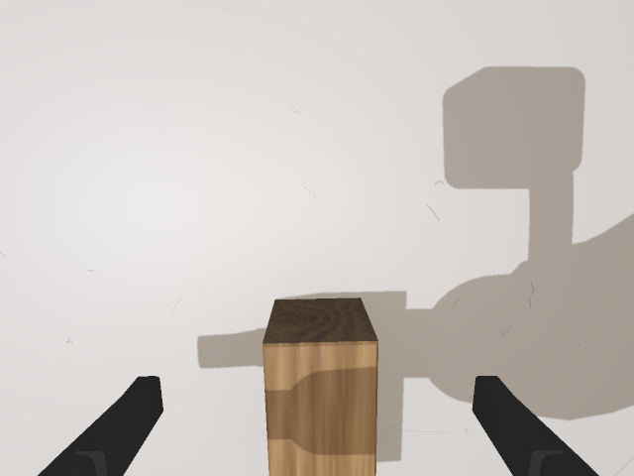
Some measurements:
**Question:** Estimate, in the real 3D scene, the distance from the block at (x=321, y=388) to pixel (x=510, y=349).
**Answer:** around 3.4 inches

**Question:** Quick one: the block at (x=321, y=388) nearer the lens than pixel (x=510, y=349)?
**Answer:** yes

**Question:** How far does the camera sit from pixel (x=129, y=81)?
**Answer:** around 4.6 inches

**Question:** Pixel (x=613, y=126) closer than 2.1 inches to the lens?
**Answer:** no

